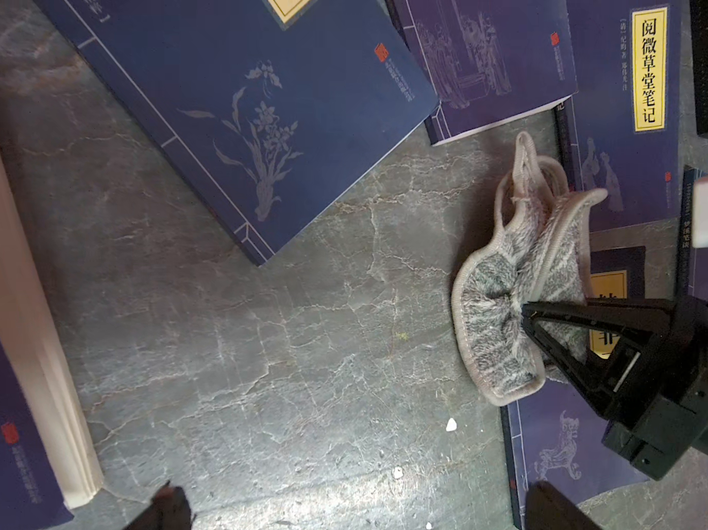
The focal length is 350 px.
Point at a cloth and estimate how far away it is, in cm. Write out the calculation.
Position in the image: (500, 319)
Endpoints: (473, 252), (584, 301)
Apparent span = sqrt((584 - 473)**2 + (301 - 252)**2) = 121 px
Physical span ~ 7.6 cm
Distance = focal length * physical span / apparent span = 350 * 7.6 / 121 = 22.0 cm
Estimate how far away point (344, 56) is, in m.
0.184
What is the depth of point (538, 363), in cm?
24.6
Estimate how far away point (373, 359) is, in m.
0.220
